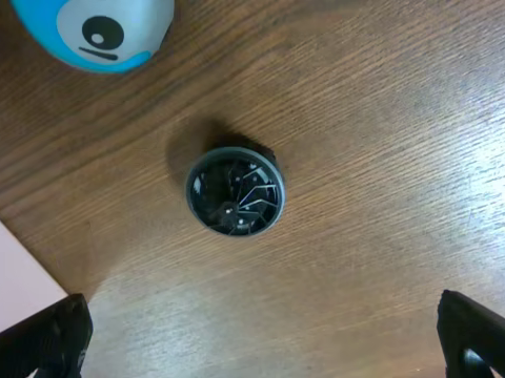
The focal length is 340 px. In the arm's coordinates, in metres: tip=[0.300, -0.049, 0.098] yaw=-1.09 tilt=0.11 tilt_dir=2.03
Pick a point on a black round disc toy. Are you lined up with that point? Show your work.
Black round disc toy: at (235, 190)
Spot straight below the gripper: (274, 187)
Gap right in the image ~ -0.019 m
Gap up in the image ~ -0.002 m
Image right, in the arm's axes = (cos(yaw), sin(yaw)) = (cos(-1.09), sin(-1.09)) = (0.462, -0.887)
Image up, in the arm's axes = (-sin(yaw), cos(yaw)) = (0.887, 0.462)
Move = gap right * image right + gap up * image up = -0.019 * (0.462, -0.887) + (-0.002) * (0.887, 0.462) = (-0.011, 0.016) m
Goal = tip + move = (0.300, -0.049) + (-0.011, 0.016) = (0.289, -0.033) m
Distance to move = sqrt((-0.011)**2 + 0.016**2) = 0.019 m
Lined up (within 0.02 m)? 0.019 < 0.02, so yes
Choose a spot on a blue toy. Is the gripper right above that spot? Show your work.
Blue toy: at (102, 35)
Spot straight below the gripper: (274, 187)
Gap right in the image ~ -0.061 m
Gap up in the image ~ 0.070 m
Image right, in the arm's axes = (cos(yaw), sin(yaw)) = (cos(-1.09), sin(-1.09)) = (0.462, -0.887)
Image up, in the arm's axes = (-sin(yaw), cos(yaw)) = (0.887, 0.462)
Move = gap right * image right + gap up * image up = -0.061 * (0.462, -0.887) + 0.070 * (0.887, 0.462) = (0.034, 0.086) m
Goal = tip + move = (0.300, -0.049) + (0.034, 0.086) = (0.334, 0.037) m
Distance to move = sqrt(0.034**2 + 0.086**2) = 0.092 m
Lined up (within 0.02 m)? 0.092 >= 0.02, so no
